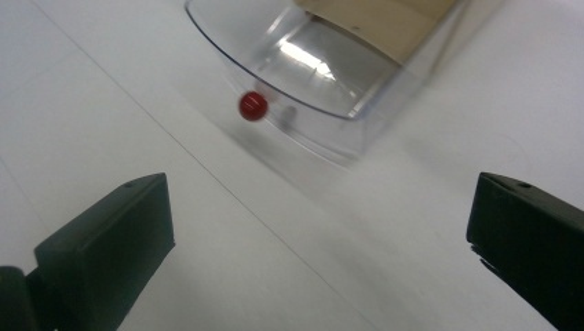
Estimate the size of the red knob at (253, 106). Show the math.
Actual size ≈ 1.6 cm
Edges: (253, 91), (253, 122)
Apparent size = 122 - 91 = 31 px
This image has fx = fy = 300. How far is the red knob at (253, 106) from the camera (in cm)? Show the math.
Distance from the camera = focal length · actual size / apparent size = 300 · 1.6 / 31 = 15.5 cm
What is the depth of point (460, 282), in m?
0.152
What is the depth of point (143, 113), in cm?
21.2
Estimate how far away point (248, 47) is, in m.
0.231
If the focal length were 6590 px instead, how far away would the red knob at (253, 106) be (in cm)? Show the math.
Distance from the camera = focal length · actual size / apparent size = 6590 · 1.6 / 31 = 340.1 cm
